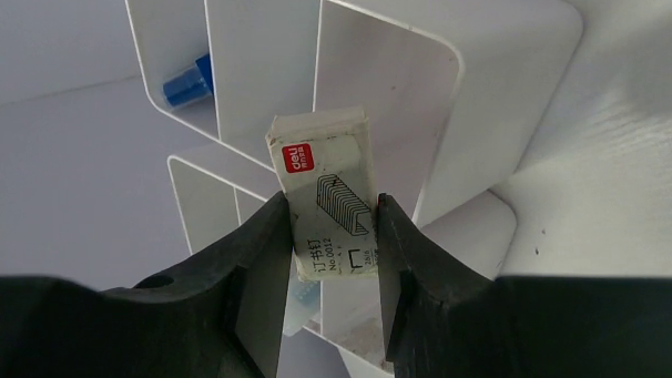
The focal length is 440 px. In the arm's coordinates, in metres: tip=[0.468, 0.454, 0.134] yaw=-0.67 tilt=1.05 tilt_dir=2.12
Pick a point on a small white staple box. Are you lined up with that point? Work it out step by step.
Small white staple box: at (326, 187)
Going straight down, the gripper lands at: (459, 157)
Gap right in the image ≈ 0.008 m (measured parallel to the ground, though from here the point appears left of the landing spot)
Gap up in the image ≈ 0.015 m (measured parallel to the ground, though from here the point appears below the landing spot)
Image right, in the arm's axes = (cos(yaw), sin(yaw)) = (cos(-0.67), sin(-0.67)) = (0.784, -0.621)
Image up, in the arm's axes = (-sin(yaw), cos(yaw)) = (0.621, 0.784)
Move = gap right × image right + gap up × image up = 0.008 × (0.784, -0.621) + 0.015 × (0.621, 0.784) = (0.016, 0.007) m
Target = tip + move = (0.468, 0.454) + (0.016, 0.007) = (0.484, 0.461) m
Distance to move = √(0.016² + 0.007²) = 0.017 m
Lined up (within 0.02 m)? 0.017 < 0.02, so yes
